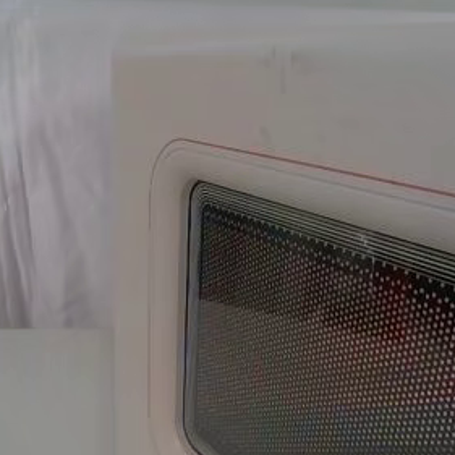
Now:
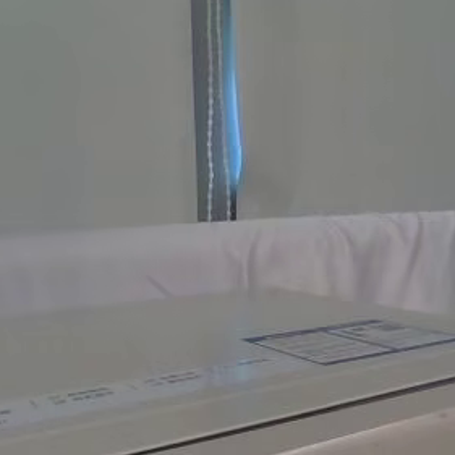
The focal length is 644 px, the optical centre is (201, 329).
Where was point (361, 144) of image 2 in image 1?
out of view
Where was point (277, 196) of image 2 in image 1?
out of view
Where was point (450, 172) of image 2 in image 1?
out of view
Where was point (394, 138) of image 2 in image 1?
out of view
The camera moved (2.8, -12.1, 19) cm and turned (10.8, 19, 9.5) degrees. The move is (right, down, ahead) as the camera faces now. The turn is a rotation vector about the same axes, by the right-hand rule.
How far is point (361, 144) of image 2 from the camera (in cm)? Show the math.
Same point in image 1: out of view, so can't triangulate
Depth ≈ 88.4 cm
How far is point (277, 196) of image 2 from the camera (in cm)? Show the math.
Same point in image 1: out of view, so can't triangulate
Depth ≈ 83.9 cm
